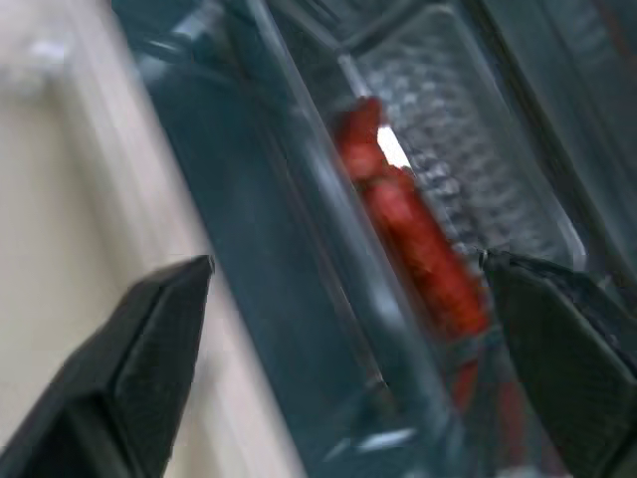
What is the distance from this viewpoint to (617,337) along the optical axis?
0.203ft

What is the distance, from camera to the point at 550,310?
2.87 inches

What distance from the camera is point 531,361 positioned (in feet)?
0.263

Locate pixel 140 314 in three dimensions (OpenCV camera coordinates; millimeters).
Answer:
(-30, 13, 69)

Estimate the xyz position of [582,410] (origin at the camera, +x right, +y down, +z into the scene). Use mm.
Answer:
(46, 29, 66)

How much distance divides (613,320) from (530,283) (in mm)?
16

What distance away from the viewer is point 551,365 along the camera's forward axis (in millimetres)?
73

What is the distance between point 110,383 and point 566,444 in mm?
79

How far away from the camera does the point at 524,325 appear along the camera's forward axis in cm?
8.2

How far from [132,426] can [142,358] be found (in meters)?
0.010

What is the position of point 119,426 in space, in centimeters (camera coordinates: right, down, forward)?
(-3.0, 2.9, 6.0)

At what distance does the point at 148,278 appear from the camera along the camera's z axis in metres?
0.081

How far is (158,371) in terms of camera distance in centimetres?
6.8

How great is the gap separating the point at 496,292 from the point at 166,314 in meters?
0.077

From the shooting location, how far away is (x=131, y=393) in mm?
61

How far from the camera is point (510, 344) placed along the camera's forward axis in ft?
0.295
